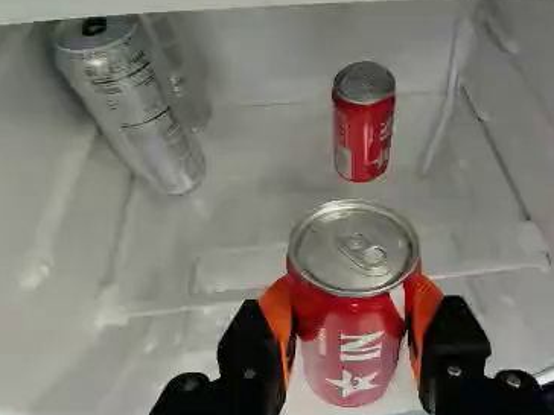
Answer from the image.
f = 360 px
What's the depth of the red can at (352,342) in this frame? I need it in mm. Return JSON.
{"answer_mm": 149}

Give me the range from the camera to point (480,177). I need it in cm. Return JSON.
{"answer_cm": 37.3}

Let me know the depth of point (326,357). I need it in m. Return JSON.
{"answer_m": 0.162}

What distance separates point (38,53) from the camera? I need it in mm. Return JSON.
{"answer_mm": 291}

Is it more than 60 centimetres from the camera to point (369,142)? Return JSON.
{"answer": false}

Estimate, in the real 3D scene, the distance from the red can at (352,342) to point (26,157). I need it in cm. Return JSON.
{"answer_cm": 24.0}

